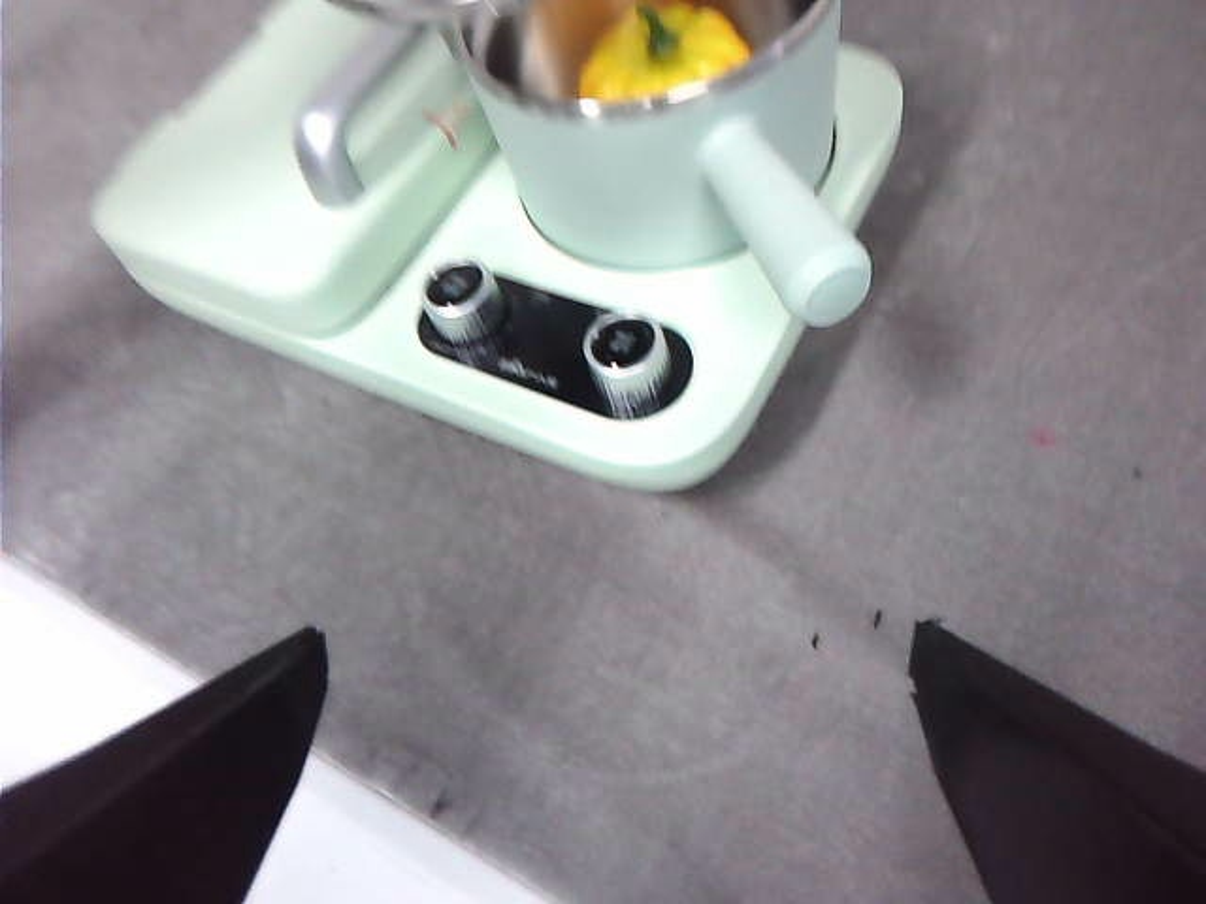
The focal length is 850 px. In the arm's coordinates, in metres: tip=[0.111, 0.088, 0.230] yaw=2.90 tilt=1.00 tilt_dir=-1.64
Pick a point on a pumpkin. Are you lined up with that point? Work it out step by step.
Pumpkin: at (664, 49)
Going straight down, the gripper lands at: (772, 885)
Gap right in the picture ≈ -0.003 m
Gap up in the picture ≈ 0.294 m
Picture right, in the arm's axes = (cos(yaw), sin(yaw)) = (cos(2.90), sin(2.90)) = (-0.971, 0.239)
Picture up, in the arm's axes = (-sin(yaw), cos(yaw)) = (-0.239, -0.971)
Move = gap right × picture right + gap up × picture up = -0.003 × (-0.971, 0.239) + 0.294 × (-0.239, -0.971) = (-0.067, -0.286) m
New position = tip + move = (0.111, 0.088) + (-0.067, -0.286) = (0.044, -0.198) m
Length of the move = √((-0.067)² + (-0.286)²) = 0.294 m
Lined up (within 0.02 m)? 0.294 ≥ 0.02, so no
